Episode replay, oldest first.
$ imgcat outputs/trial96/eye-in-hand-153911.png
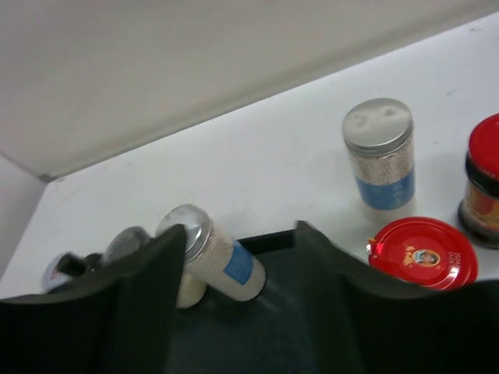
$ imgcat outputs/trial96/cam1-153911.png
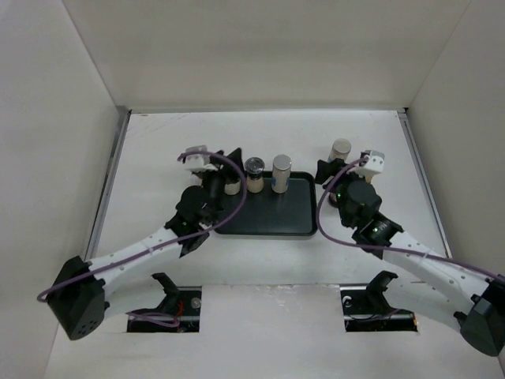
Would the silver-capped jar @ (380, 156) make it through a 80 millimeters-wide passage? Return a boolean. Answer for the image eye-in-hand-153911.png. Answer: True
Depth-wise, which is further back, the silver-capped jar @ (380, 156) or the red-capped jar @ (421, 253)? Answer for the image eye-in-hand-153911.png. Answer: silver-capped jar
